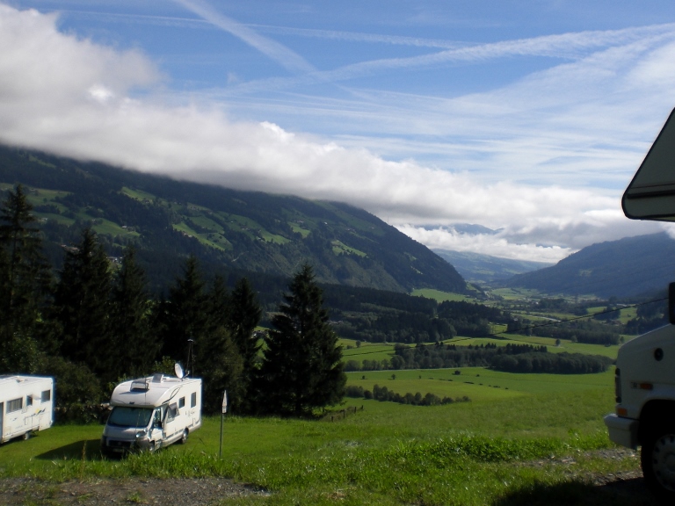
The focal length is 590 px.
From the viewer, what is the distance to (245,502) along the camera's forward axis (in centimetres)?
701

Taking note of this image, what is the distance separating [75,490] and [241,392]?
37.3 meters

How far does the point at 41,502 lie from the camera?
281 inches

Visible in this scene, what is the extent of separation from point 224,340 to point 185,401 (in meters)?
20.3

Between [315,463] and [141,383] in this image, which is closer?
[315,463]

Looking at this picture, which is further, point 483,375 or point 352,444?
point 483,375

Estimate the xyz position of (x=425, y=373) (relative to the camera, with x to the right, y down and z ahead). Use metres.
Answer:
(11.96, 16.38, 79.47)

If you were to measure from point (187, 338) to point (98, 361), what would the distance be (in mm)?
7153

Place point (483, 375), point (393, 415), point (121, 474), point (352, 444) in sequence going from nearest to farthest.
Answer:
point (121, 474)
point (352, 444)
point (393, 415)
point (483, 375)

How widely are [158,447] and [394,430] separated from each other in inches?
328

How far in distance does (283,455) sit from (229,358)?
28.4 m

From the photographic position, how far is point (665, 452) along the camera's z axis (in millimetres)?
6758

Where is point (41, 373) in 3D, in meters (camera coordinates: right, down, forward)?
(-15.46, 6.32, 30.59)

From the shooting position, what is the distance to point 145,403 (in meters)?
20.3

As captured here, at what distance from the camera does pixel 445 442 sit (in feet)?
34.2

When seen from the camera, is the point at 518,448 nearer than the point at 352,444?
Yes

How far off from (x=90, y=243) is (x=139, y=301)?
20.5 ft

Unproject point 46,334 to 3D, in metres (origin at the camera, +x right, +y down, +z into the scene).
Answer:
(-18.83, 5.25, 37.82)

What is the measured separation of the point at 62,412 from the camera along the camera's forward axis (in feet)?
94.0

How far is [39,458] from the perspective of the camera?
2054cm

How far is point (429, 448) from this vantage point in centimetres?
1005

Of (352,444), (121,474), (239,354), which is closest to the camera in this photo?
(121,474)

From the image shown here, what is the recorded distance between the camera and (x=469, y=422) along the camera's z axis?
24.8m
